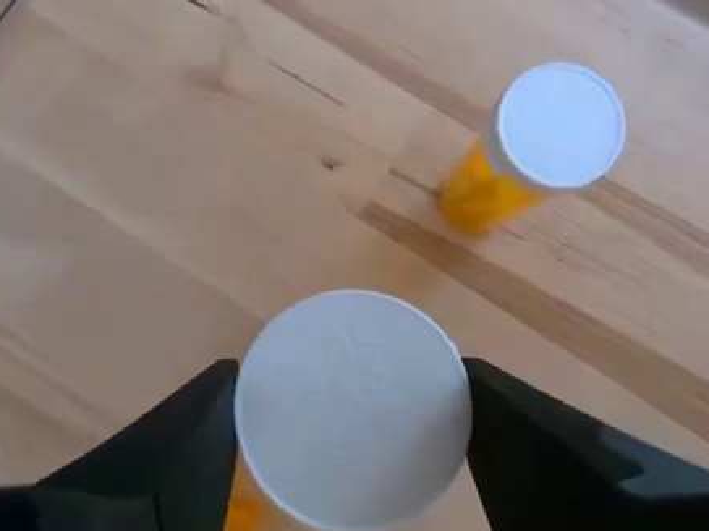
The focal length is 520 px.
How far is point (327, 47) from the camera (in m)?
0.171
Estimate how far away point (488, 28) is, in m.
0.171
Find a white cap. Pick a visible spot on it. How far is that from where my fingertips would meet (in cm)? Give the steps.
Where the fingertips would meet: pixel (355, 380), depth ≈ 10.9 cm
White cap: pixel (556, 143), depth ≈ 10.6 cm
Ahead = object depth - fingertip depth = 10.6 - 10.9 = -0.3 cm
Right of the fingertips ≈ 4.1 cm
Down from the fingertips ≈ -4.9 cm
Total distance = √(ahead² + right² + down²) = √((-0.3)² + 4.1² + (-4.9)²) = 6.4 cm
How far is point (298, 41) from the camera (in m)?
0.171
